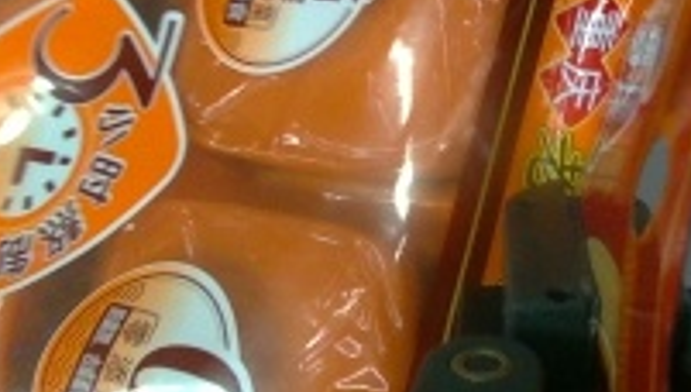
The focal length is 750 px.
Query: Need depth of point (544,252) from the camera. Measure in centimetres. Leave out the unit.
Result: 8.4
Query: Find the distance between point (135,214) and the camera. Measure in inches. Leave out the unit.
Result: 5.4
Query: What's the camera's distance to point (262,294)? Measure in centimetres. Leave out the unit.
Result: 11.2
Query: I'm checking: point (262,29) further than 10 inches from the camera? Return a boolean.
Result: false
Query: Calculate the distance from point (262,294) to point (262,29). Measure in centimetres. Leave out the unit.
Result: 4.7
